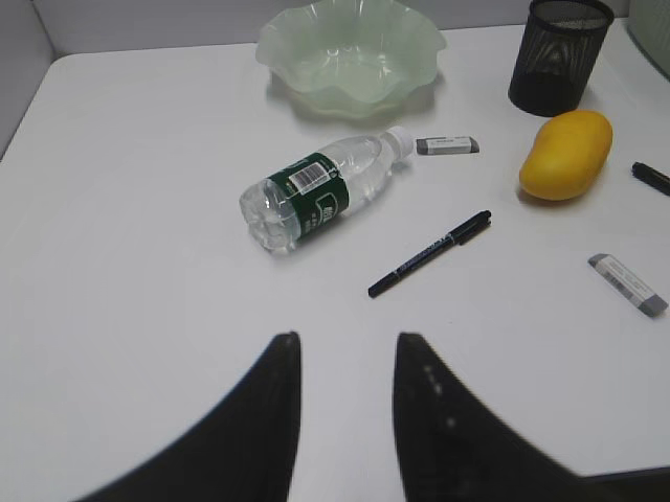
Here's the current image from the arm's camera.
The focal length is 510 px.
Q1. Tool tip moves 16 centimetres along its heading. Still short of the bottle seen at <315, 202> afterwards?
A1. yes

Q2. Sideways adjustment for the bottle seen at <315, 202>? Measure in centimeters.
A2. 2.1 centimetres to the left

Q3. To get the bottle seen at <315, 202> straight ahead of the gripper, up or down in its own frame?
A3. down

